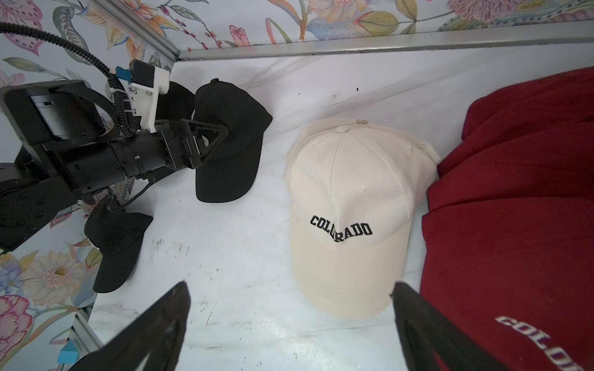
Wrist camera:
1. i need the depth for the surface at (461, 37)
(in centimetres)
31.1 cm.
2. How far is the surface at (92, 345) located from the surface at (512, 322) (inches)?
31.7 in.
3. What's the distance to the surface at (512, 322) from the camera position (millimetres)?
177 mm.
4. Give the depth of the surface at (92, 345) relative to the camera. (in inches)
20.2 in.
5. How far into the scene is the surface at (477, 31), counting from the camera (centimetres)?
30.4 cm.
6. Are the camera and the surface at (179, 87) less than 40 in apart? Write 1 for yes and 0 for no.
1
